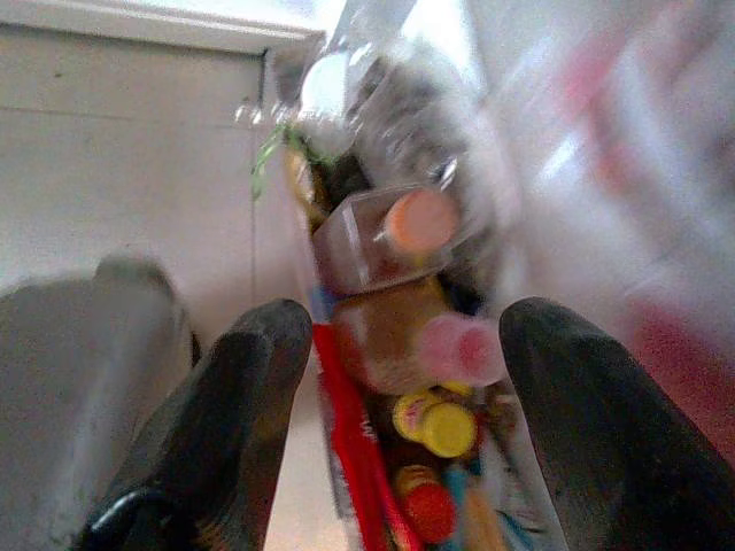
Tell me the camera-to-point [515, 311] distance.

approximately 9.8 cm

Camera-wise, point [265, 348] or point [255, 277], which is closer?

point [265, 348]

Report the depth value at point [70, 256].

approximately 52.6 cm

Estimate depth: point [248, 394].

approximately 6.7 cm

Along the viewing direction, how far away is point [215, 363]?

approximately 7.0 cm

